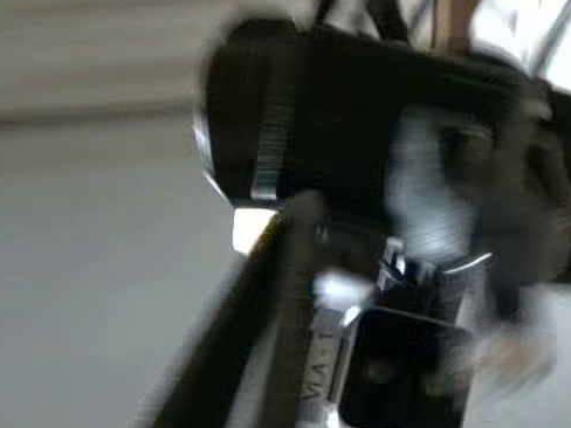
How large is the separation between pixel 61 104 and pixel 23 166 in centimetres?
29.1

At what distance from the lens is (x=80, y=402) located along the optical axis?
233.7 cm

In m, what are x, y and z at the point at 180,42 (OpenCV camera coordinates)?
(-0.395, -0.667, 3.092)

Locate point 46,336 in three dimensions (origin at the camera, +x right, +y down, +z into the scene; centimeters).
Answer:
(-75.4, 39.7, 256.0)

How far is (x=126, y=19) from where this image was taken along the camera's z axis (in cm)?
304.4

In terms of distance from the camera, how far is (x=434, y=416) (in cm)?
23.9

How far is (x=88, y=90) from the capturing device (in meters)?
3.22

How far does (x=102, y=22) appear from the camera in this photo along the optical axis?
3052 mm

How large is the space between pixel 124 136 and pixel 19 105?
16.23 inches

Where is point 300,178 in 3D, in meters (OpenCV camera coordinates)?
(0.005, -0.010, 0.220)

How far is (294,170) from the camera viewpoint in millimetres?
219

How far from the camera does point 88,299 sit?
8.691 ft

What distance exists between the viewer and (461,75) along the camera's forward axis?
199 mm

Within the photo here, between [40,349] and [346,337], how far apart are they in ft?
7.97

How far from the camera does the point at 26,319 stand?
262.6 cm
